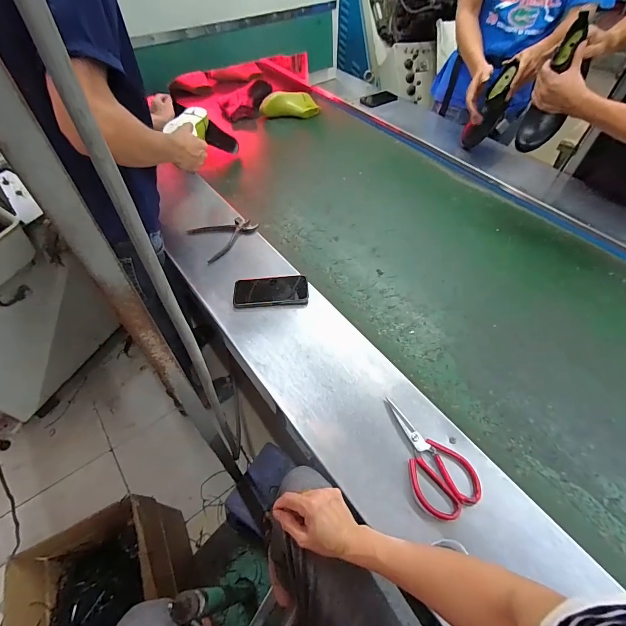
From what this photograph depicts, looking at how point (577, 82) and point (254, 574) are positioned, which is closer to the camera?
point (577, 82)

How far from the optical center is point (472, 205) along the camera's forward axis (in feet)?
3.53

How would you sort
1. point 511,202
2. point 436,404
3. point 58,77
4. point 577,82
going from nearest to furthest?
point 58,77 < point 436,404 < point 577,82 < point 511,202

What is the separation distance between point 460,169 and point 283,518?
3.826 feet

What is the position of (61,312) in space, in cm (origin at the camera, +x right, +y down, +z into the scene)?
(-95.1, -0.1, 127.9)

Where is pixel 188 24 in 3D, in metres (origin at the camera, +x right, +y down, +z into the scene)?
(-0.423, -0.985, 1.155)

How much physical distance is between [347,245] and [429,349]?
14.70 inches

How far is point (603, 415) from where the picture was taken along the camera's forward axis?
2.138ft

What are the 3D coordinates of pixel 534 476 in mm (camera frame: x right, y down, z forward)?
(380, 281, 581)

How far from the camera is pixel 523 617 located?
12.35 inches

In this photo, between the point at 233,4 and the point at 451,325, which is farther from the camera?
the point at 233,4

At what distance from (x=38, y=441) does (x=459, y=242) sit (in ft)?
5.65

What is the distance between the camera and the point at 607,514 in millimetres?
552

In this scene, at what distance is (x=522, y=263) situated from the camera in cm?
88.4

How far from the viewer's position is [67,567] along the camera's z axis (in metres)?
0.95

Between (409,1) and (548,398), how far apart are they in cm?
192.7

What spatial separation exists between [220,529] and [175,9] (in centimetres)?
174.9

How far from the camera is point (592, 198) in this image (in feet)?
3.52

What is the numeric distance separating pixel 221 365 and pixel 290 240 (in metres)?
0.80

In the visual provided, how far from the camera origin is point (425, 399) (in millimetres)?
631

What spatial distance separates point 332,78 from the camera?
5.149 feet

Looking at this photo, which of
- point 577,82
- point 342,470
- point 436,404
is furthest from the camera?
point 577,82

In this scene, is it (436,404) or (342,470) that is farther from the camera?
(436,404)
